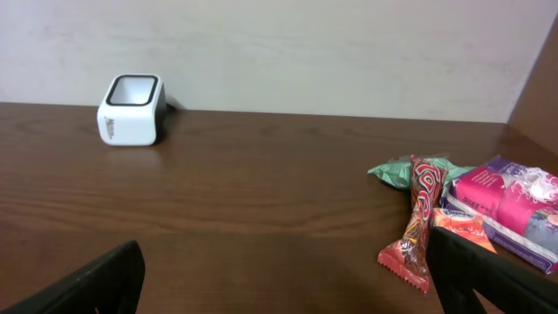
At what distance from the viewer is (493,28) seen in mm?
523

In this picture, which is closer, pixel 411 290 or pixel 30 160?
pixel 411 290

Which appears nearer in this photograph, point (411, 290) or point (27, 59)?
point (411, 290)

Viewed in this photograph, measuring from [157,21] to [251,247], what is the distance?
429 mm

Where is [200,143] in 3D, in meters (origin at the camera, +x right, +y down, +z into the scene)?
(-0.127, -0.021, 0.478)

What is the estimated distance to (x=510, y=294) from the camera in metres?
0.06

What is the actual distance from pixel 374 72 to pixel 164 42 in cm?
40.2

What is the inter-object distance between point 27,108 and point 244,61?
1.437 ft

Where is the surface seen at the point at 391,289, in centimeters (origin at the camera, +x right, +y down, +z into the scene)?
(11.0, 12.7, 26.8)

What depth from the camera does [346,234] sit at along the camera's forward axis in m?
0.33

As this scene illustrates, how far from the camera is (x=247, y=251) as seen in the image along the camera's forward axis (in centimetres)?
29.6

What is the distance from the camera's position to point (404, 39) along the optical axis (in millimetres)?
526

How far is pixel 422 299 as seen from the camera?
10.26 inches

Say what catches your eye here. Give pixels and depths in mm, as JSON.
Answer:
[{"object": "pale wall", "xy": [279, 52], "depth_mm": 530}, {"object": "magenta packet", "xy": [506, 205], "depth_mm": 314}, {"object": "red patterned bar", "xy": [418, 221], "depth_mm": 308}, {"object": "orange packet", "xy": [466, 228], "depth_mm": 304}, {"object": "green wrapper", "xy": [397, 170], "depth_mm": 390}]

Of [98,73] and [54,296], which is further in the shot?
[98,73]

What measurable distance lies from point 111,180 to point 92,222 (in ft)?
0.26

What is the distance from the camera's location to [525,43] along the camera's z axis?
1.764 ft

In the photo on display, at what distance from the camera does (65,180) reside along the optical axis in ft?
1.23
